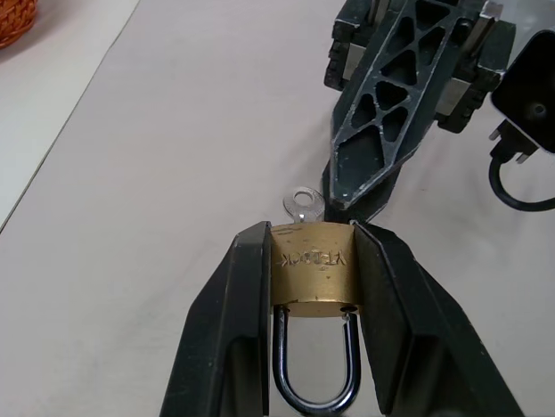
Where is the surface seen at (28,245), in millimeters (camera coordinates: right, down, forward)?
(-172, 26, 242)

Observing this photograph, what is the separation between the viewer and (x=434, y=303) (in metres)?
0.06

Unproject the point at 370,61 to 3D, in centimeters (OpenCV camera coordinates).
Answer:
(2.7, -4.3, 10.4)

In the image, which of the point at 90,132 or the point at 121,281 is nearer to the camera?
the point at 121,281

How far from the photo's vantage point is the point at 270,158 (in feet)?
0.87

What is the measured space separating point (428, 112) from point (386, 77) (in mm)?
15

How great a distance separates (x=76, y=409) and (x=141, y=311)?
5.5 cm

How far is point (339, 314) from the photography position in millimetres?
95

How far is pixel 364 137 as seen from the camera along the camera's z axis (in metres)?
0.10

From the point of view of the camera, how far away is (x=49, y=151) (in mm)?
300

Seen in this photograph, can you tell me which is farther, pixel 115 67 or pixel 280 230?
pixel 115 67

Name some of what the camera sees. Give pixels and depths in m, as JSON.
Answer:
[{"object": "padlock", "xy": [313, 272], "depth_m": 0.086}]

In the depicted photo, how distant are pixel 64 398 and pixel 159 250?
9.2 centimetres

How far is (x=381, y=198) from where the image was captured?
11.2cm

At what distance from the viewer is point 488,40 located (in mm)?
117

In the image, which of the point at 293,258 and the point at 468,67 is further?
the point at 468,67

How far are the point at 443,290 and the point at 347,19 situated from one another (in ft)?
0.32

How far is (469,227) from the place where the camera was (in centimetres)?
21.7
